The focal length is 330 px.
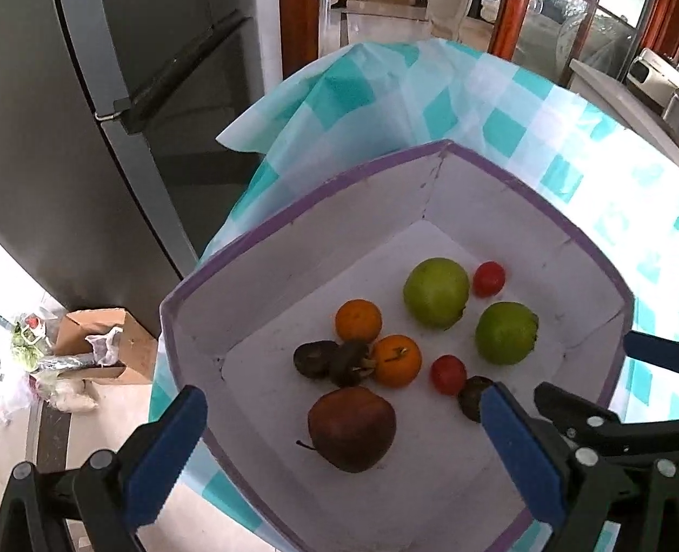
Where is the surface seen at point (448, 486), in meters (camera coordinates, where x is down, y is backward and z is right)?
(0.171, -0.223, 0.090)

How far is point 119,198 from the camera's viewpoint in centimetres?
46.1

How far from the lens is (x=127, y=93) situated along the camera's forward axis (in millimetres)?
312

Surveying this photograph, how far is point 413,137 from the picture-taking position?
11.90 inches

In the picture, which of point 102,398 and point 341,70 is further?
point 102,398

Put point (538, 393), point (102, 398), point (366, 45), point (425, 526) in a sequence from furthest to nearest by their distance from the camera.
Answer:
point (102, 398) > point (366, 45) > point (425, 526) > point (538, 393)

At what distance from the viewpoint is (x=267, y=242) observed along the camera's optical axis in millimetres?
236

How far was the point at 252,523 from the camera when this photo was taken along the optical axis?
0.677 feet

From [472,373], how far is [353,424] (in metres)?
0.14

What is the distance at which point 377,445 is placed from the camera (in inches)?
7.94

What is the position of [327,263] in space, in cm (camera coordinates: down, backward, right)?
(-1.2, -31.2, -1.1)

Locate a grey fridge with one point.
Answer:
[75,101]

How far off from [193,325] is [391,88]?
9.90 inches

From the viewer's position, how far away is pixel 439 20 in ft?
5.36

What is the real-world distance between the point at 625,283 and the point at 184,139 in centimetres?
64.7

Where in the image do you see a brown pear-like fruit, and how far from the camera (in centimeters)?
(352, 429), 20.2 centimeters

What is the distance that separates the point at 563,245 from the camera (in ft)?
0.85

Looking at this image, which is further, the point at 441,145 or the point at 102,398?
the point at 102,398

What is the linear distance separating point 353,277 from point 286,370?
11.3 centimetres
